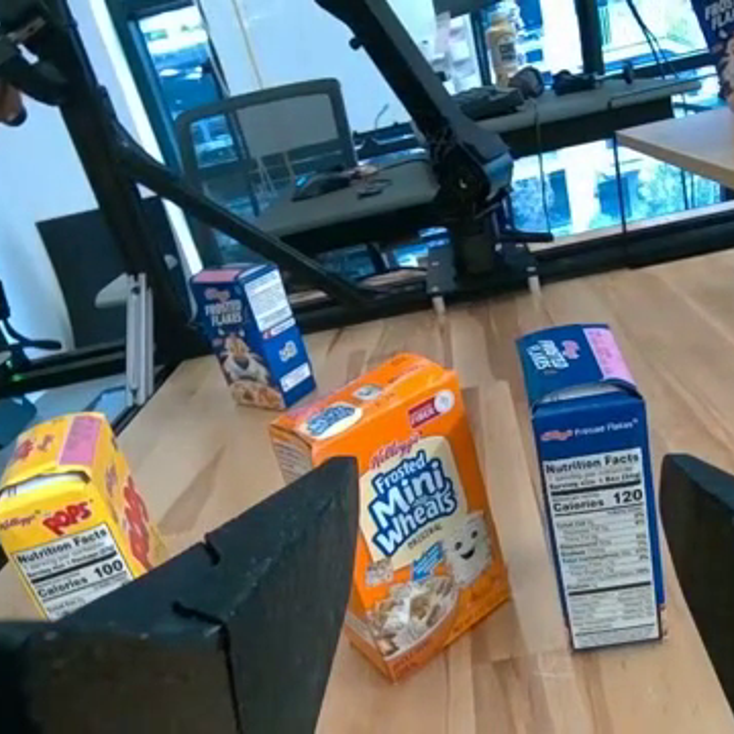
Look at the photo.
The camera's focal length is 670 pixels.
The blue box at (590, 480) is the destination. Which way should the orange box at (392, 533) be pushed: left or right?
Right.
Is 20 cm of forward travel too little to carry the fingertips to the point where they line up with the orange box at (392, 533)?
No.
